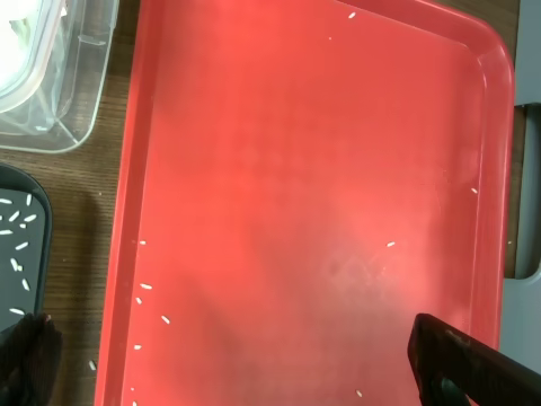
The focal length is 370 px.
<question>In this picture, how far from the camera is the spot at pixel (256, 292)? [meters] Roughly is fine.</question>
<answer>About 0.24 meters</answer>
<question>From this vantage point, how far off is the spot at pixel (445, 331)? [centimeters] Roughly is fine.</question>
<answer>About 8 centimeters</answer>
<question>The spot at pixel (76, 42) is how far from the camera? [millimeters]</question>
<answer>About 190 millimeters</answer>
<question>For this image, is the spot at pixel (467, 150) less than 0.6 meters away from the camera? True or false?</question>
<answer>True</answer>
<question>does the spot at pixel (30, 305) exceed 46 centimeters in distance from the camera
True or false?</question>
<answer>False</answer>
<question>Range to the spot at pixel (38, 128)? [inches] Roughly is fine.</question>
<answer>About 7 inches</answer>
